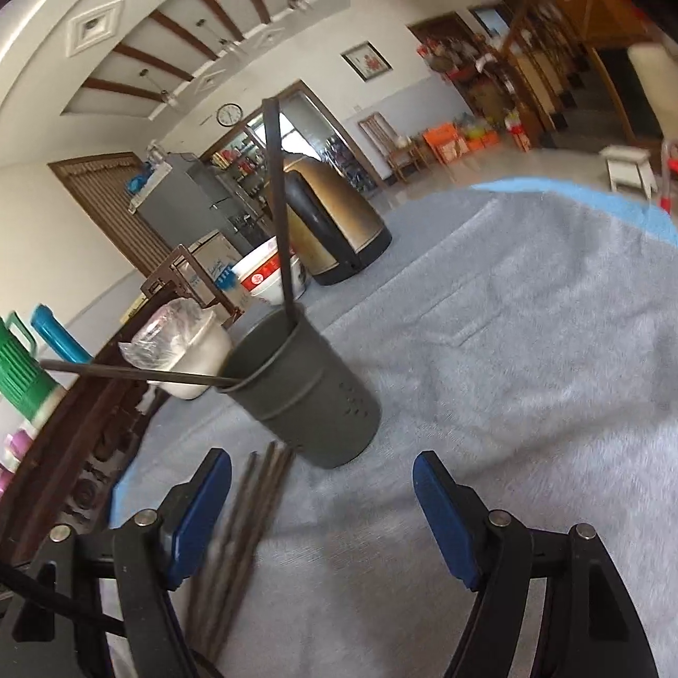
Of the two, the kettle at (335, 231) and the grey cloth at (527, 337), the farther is the kettle.
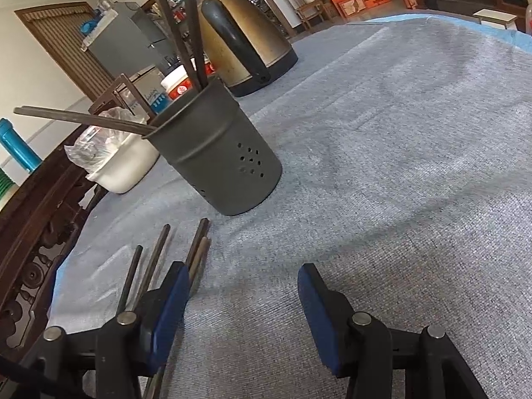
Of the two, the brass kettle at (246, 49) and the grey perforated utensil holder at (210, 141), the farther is the brass kettle.
